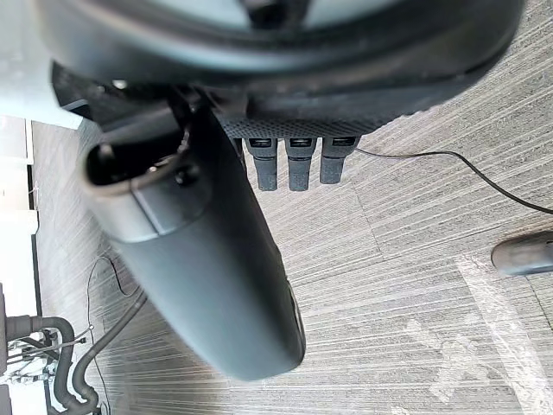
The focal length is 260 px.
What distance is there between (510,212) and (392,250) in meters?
0.228

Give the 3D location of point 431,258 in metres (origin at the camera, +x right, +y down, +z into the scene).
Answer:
(0.323, 0.099, 0.566)

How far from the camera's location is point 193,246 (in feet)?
0.166

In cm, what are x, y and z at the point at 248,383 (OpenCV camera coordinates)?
(-11.4, 58.4, 90.4)

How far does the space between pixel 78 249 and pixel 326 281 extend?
2016 millimetres

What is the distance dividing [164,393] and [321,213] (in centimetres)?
117.9

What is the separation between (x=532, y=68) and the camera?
18.06 inches

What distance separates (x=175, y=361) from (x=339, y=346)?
840mm

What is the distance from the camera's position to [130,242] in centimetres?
4.9

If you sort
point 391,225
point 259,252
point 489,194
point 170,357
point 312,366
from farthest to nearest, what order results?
1. point 170,357
2. point 312,366
3. point 391,225
4. point 489,194
5. point 259,252

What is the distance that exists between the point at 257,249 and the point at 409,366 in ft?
2.307

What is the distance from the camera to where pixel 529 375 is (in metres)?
0.467

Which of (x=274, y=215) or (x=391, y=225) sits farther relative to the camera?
(x=274, y=215)

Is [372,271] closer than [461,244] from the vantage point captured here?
No

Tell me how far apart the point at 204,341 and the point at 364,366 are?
2.420ft

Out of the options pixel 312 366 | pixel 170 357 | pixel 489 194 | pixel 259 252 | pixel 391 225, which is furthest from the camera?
pixel 170 357

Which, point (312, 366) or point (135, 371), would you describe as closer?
point (312, 366)

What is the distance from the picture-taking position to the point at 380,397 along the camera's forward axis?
0.641m

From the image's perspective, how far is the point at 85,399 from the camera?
97.9 centimetres

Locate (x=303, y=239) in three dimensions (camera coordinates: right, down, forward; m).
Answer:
(0.065, 0.077, 0.768)

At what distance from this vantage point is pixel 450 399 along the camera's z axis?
0.549m

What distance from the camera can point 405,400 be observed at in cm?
60.5

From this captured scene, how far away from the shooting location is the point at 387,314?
0.629m
